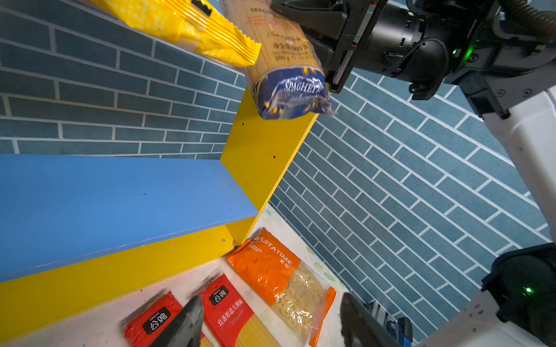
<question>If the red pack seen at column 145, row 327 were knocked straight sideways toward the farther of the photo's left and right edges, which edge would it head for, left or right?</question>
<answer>right</answer>
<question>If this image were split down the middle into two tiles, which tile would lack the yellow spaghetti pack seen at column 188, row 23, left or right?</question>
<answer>right</answer>
